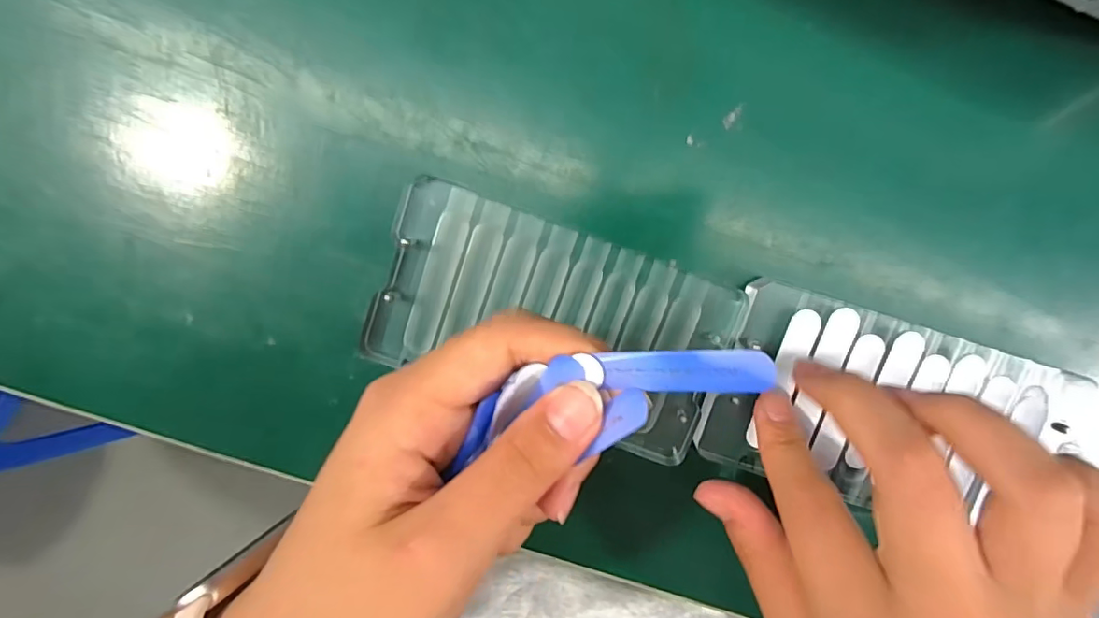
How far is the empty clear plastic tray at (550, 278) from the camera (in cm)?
19.2
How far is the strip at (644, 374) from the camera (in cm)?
13.0
